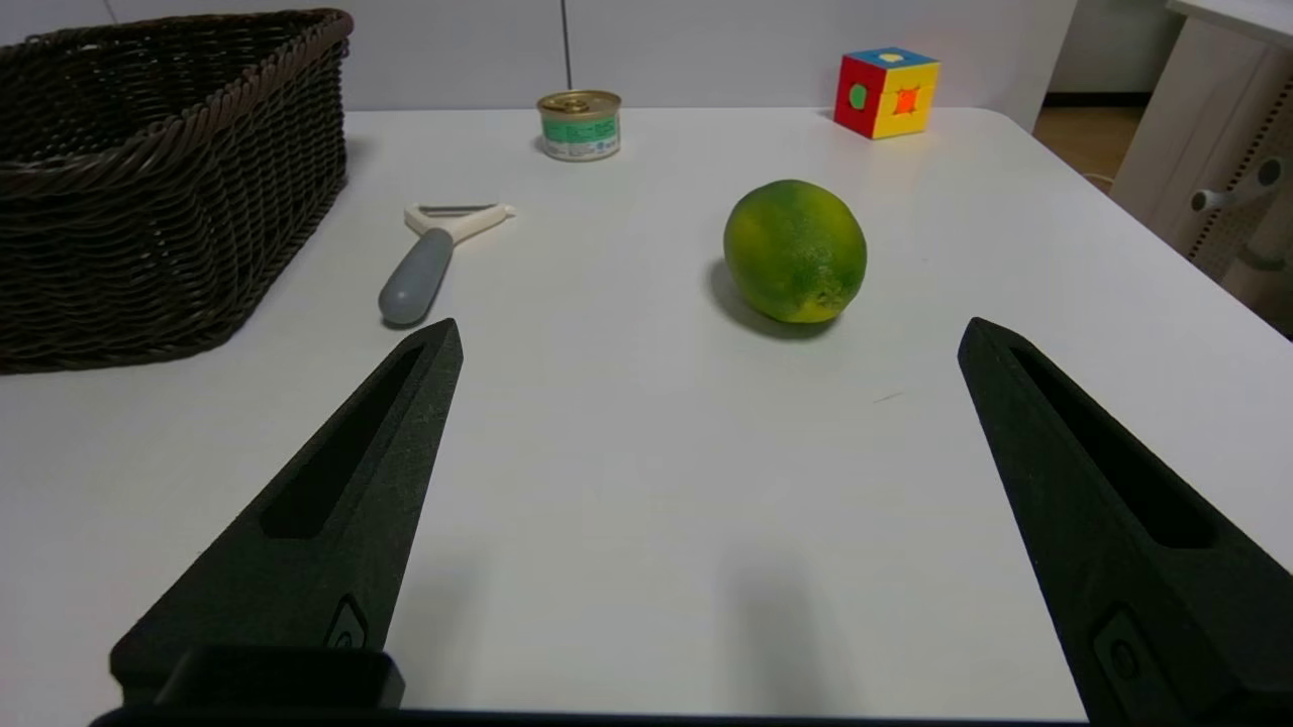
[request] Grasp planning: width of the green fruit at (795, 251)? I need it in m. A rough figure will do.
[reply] Around 0.07 m, I'd say.
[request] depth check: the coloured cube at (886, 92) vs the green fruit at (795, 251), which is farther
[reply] Probably the coloured cube.
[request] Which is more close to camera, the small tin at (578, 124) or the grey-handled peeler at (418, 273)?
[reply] The grey-handled peeler sits closer.
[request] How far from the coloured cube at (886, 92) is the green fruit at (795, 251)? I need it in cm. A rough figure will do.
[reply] Just about 31 cm.
